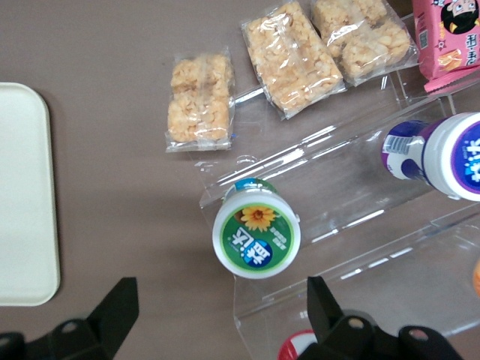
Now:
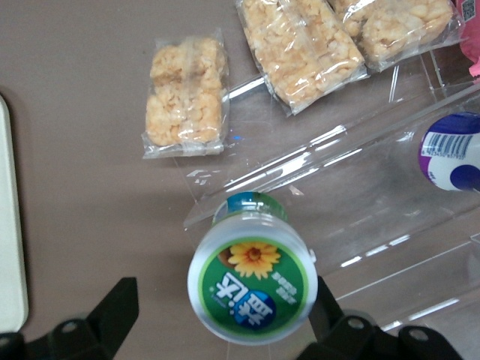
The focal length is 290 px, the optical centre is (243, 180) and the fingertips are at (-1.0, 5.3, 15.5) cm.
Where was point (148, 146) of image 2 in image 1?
[170, 142]
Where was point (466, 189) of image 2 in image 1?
[412, 177]
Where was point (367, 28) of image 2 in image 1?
[346, 51]
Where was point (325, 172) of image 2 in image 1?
[310, 164]
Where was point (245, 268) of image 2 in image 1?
[252, 224]
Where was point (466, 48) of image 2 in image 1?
[422, 69]
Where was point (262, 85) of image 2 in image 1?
[262, 94]
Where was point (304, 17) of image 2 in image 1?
[297, 41]
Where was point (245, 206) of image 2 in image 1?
[249, 186]
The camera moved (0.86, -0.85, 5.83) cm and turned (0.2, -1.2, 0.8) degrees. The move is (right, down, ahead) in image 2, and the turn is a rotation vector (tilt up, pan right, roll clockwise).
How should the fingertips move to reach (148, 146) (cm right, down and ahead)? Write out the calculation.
Match in image 1: (170, 142)
Lens distortion: small
With the camera's turn undone = (170, 142) rotated by (-0.2, 1.2, -0.8) degrees = (176, 144)
Parallax in x = 176 - 148 = 28 px
Pixels from centre = 176 - 243 = -67 px
Depth = (focal length * move right - pixels from centre * move ahead) / parallax = (290 * 0.86 - (-67) * 5.83) / 28 = (249.4 - (-390.61)) / 28 = 640.01 / 28 = 22.9 cm
Right of the camera = (x - centre x) * depth / focal length = (148 - 243) * 22.9 / 290 = -7.5 cm
Down from the camera = (y - centre y) * depth / focal length = (146 - 180) * 22.9 / 290 = -2.7 cm
Offset = (right, down, depth) - fingertips = (-7.5, -2.7, 22.9) - (-1.0, 5.3, 15.5) = (-6.5, -8.0, 7.4) cm
Would the fingertips close on that exact spot? no
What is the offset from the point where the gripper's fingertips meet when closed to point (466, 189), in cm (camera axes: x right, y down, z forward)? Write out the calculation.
Match in image 1: (412, 177)
Lens distortion: small
With the camera's turn undone = (412, 177) rotated by (-0.2, 1.2, -0.8) degrees = (420, 176)
Parallax in x = 420 - 466 = -46 px
Pixels from centre = 420 - 243 = 177 px
Depth = (focal length * move right - pixels from centre * move ahead) / parallax = (290 * 0.86 - 177 * 5.83) / (-46) = (249.4 - 1031.91) / (-46) = -782.51 / (-46) = 17.0 cm
Right of the camera = (x - centre x) * depth / focal length = (466 - 243) * 17.0 / 290 = 13.1 cm
Down from the camera = (y - centre y) * depth / focal length = (189 - 180) * 17.0 / 290 = 0.5 cm
Offset = (right, down, depth) - fingertips = (13.1, 0.5, 17.0) - (-1.0, 5.3, 15.5) = (14.1, -4.8, 1.5) cm
Would the fingertips close on that exact spot? no
